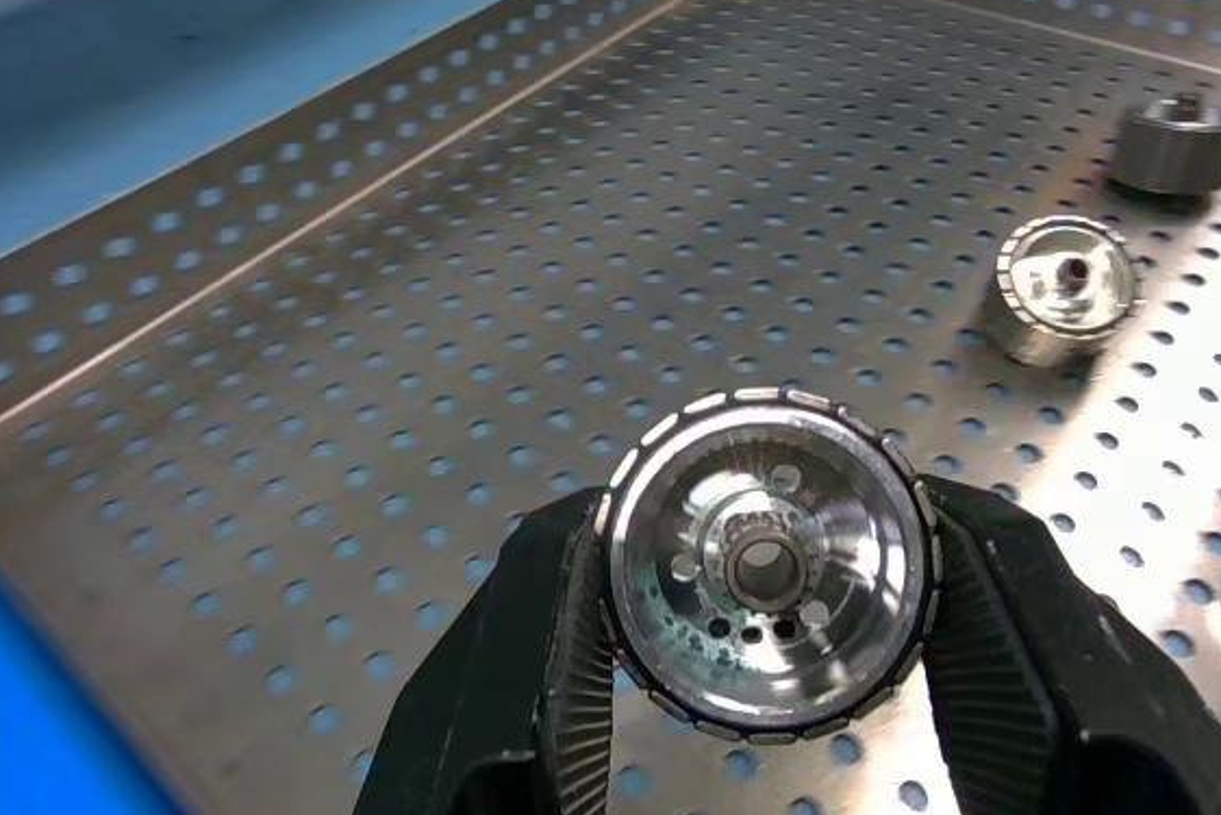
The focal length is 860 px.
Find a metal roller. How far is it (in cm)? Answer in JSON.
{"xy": [1067, 283], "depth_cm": 24.5}
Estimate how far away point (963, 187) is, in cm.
31.9
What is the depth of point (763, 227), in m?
0.308
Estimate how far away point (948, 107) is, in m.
0.357
